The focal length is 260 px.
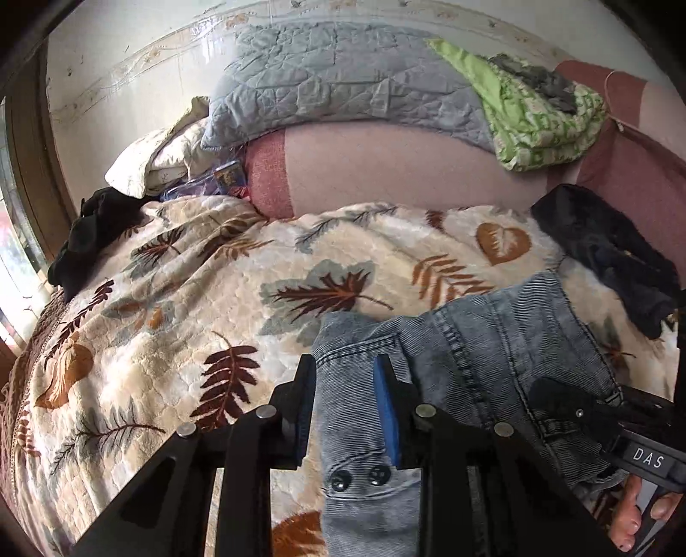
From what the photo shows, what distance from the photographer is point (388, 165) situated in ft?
1.528

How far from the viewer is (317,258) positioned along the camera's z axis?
14.66 inches

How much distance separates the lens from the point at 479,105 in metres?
0.370

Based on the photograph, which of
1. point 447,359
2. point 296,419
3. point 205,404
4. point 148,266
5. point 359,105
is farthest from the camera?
point 359,105

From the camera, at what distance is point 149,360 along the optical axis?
0.727 feet

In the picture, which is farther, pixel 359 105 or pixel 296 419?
pixel 359 105

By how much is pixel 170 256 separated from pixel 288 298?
0.243 metres

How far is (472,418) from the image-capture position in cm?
13.7

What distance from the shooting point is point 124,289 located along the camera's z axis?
0.323 m

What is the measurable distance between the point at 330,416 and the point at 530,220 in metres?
0.565

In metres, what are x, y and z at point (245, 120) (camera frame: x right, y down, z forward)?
(-0.186, -0.338, 0.403)

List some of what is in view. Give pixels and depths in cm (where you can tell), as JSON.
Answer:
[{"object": "faded blue-grey denim pants", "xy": [450, 355], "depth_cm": 17.3}, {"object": "dark garment", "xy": [608, 253]}]

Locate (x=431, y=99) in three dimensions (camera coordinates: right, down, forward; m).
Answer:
(0.170, -0.374, 0.378)

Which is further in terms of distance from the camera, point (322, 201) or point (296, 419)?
point (322, 201)

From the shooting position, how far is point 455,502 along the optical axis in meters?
0.041

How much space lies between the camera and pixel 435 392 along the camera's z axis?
0.155 m

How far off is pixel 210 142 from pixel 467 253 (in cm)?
51.4

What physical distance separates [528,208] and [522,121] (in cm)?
23.7
